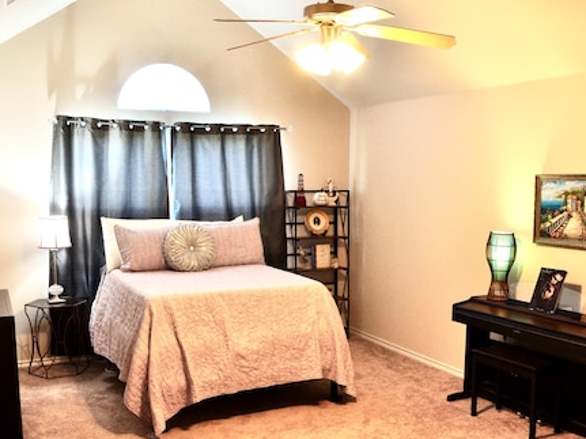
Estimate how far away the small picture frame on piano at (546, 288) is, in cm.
409.0
